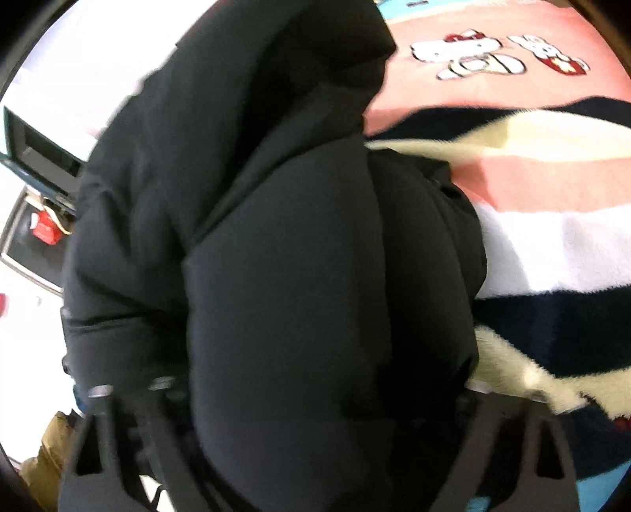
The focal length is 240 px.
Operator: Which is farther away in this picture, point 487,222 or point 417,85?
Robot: Point 417,85
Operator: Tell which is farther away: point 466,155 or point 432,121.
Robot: Point 432,121
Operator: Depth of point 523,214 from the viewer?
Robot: About 8.6 cm
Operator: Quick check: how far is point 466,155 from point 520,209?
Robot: About 4.7 cm
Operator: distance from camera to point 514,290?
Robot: About 7.9 cm
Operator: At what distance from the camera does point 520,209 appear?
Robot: About 8.8 cm
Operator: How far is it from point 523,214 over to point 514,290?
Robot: About 4.0 cm
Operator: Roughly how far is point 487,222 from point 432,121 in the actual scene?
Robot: About 10.0 cm
